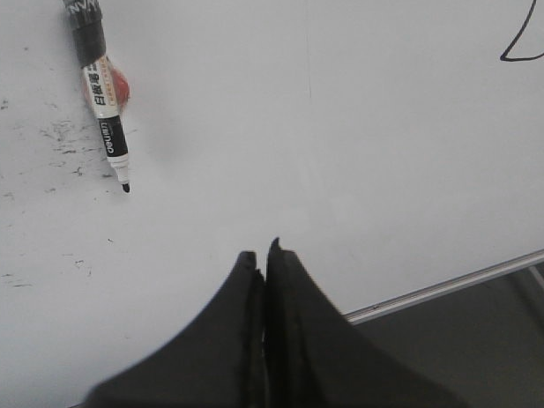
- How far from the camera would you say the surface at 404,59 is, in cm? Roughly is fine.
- ~35 cm.
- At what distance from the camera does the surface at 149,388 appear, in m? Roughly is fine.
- ~0.05 m.
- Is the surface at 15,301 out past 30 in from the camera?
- Nope.
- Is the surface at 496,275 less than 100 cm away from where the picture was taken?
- Yep.
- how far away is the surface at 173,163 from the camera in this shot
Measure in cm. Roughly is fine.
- ~34 cm.
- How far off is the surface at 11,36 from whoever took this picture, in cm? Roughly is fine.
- ~28 cm.
